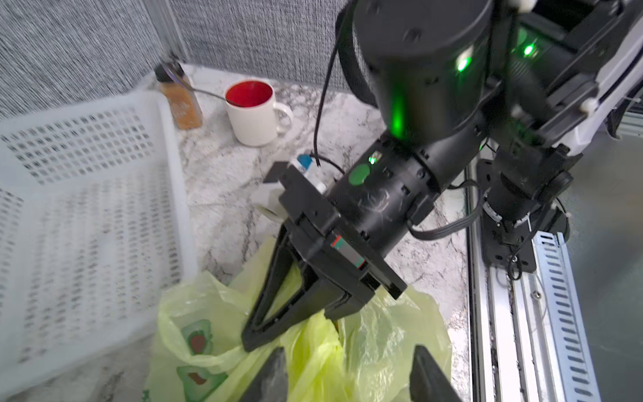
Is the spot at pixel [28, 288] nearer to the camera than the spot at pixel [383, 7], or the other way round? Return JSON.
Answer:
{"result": "spot at pixel [383, 7]"}
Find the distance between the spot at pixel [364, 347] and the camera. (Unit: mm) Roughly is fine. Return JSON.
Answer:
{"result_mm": 186}
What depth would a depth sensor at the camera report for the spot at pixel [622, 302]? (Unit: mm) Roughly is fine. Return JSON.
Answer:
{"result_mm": 363}
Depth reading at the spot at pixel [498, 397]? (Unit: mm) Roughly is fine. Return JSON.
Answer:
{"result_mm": 313}
